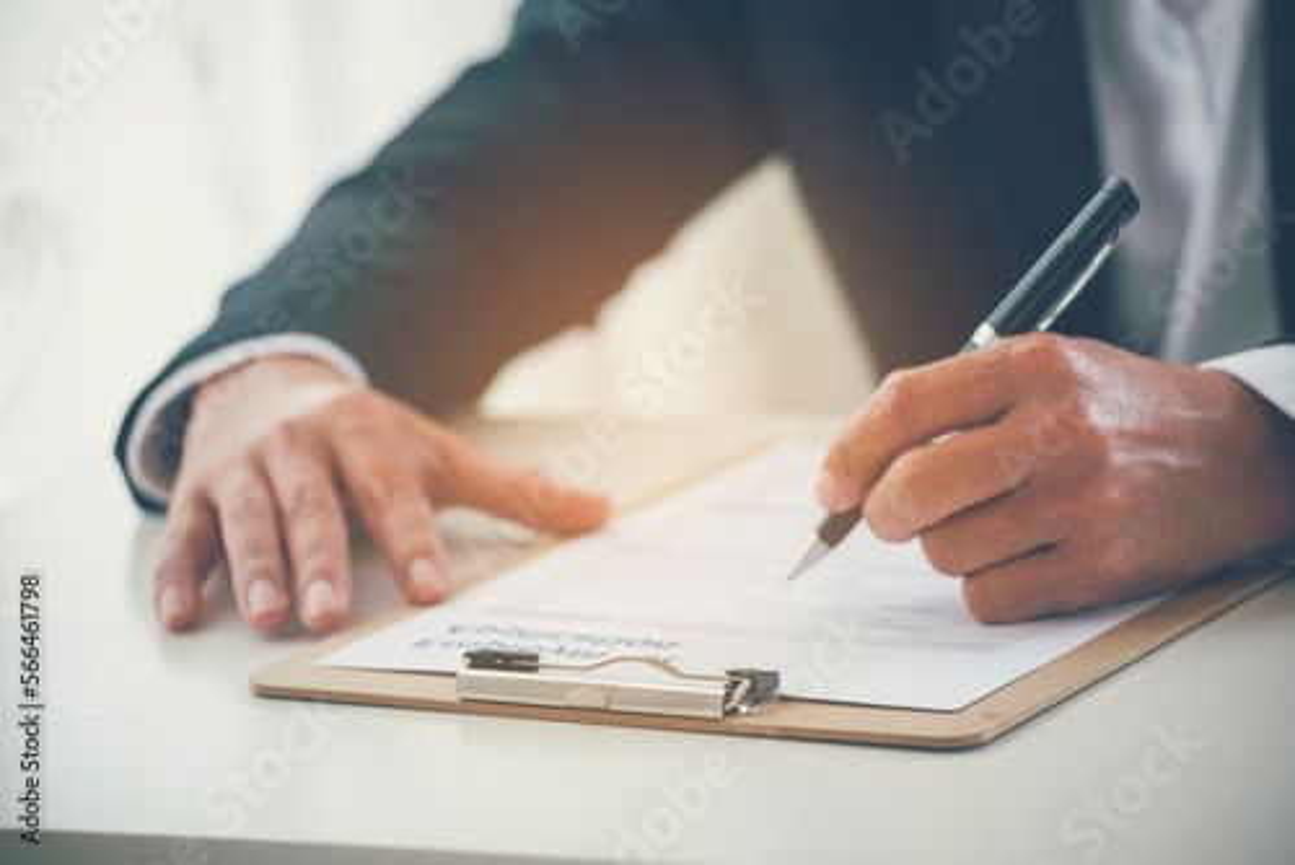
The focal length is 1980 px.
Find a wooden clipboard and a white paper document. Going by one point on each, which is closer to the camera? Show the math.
Wooden clipboard: pixel (796, 710), depth ≈ 52.6 cm
White paper document: pixel (739, 599), depth ≈ 61.5 cm
Comparison: 52.6 < 61.5
Answer: wooden clipboard
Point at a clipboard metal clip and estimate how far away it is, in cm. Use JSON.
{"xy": [612, 692], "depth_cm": 53.4}
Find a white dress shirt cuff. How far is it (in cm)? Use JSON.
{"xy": [195, 376], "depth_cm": 75.0}
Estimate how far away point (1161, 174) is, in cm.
85.5
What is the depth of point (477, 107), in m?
0.919
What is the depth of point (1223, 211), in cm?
80.1
